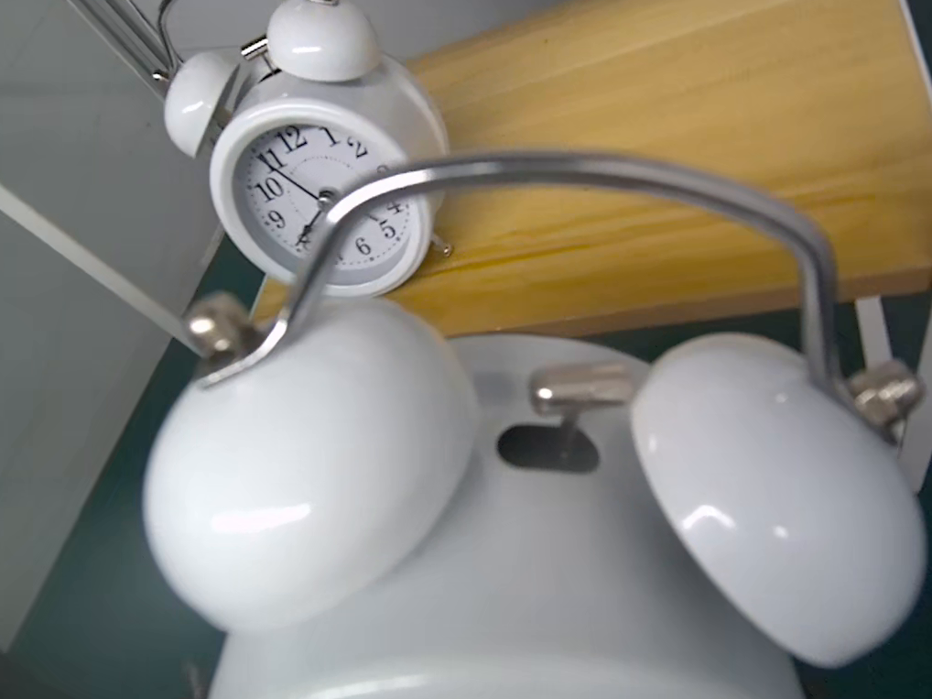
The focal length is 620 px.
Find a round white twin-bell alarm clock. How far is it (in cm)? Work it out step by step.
Position in the image: (517, 551)
Opposite edges: (151, 546), (922, 523)
Size in pixels = √((922 − 151)² + (546 − 523)²) = 771 px
True size ≈ 8.7 cm
Distance = focal length × true size ÷ size in pixels = 620 × 8.7 ÷ 771 = 7.0 cm
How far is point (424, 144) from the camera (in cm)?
22.3
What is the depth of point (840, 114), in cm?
21.7
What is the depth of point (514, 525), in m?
0.071
